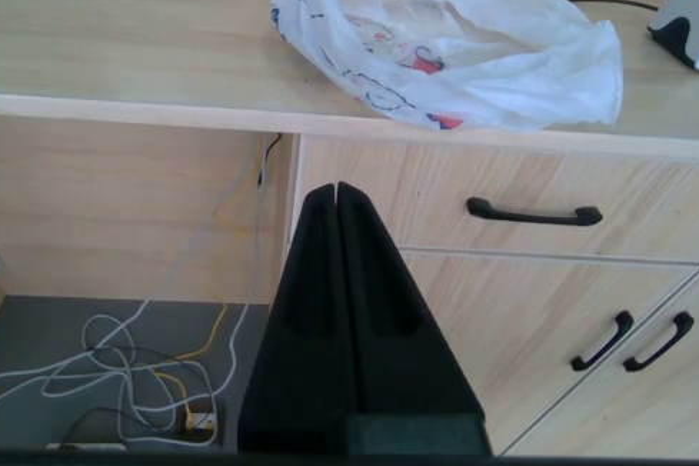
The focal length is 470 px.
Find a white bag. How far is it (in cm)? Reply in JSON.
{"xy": [435, 30], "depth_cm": 49.2}
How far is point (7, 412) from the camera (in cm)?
104.6
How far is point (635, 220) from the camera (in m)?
0.450
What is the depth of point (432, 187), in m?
0.414
